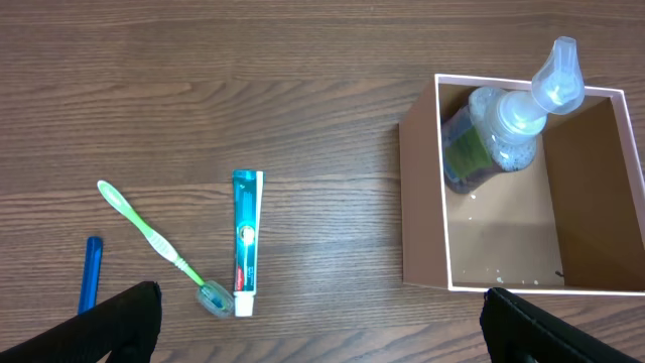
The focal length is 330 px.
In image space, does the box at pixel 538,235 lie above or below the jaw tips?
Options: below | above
above
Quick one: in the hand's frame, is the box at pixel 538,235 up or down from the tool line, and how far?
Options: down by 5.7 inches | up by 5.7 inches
down by 5.7 inches
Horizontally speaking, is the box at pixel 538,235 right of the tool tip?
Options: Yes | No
Yes
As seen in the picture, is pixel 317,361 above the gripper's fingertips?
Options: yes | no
no
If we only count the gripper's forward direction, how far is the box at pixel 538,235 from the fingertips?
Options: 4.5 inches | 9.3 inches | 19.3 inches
9.3 inches
